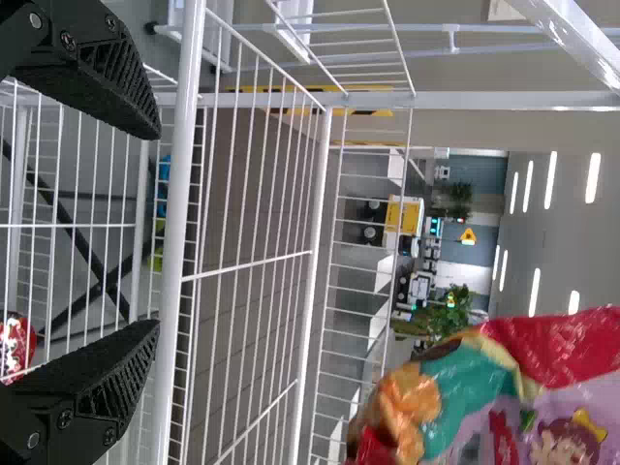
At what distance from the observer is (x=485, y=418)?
0.668ft

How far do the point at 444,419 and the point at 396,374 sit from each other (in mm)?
30

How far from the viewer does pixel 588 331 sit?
202 millimetres

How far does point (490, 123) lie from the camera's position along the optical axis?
4.956 ft

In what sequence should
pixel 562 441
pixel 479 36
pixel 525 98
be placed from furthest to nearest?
1. pixel 479 36
2. pixel 525 98
3. pixel 562 441

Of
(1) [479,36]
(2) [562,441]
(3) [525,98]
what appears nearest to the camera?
(2) [562,441]

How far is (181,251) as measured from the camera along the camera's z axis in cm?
23.0

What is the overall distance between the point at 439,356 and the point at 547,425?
6.0cm

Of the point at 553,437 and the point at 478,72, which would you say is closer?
the point at 553,437

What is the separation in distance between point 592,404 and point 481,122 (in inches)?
59.73

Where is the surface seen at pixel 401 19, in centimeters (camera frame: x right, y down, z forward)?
(34.7, -78.6, 142.0)

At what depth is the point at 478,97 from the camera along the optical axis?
0.390 metres

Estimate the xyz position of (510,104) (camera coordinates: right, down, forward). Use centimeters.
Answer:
(20.4, -12.7, 38.4)

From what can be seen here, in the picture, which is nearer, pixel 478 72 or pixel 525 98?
pixel 525 98

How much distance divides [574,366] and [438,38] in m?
1.425

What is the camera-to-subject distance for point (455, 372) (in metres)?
0.195

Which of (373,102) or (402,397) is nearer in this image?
(402,397)

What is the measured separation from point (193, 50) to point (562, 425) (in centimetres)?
28.1

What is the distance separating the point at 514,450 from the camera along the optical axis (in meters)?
0.193

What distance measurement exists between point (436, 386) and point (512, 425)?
0.153 ft

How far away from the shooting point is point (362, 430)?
19.1 centimetres

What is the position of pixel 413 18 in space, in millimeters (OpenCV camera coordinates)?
(386, -781, 1403)

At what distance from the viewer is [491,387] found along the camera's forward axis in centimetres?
19.8
